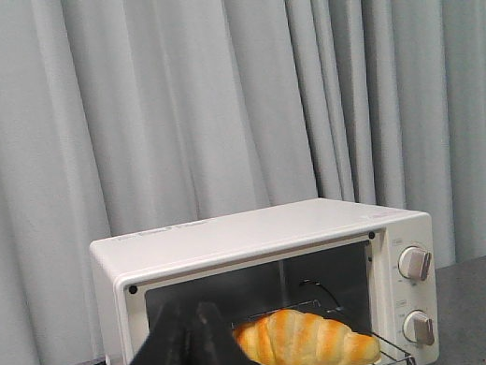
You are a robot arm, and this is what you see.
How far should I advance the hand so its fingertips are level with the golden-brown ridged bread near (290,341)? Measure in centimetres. Approx. 28.0 centimetres
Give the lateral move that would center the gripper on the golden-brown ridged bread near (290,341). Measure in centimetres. Right by 10.5 centimetres
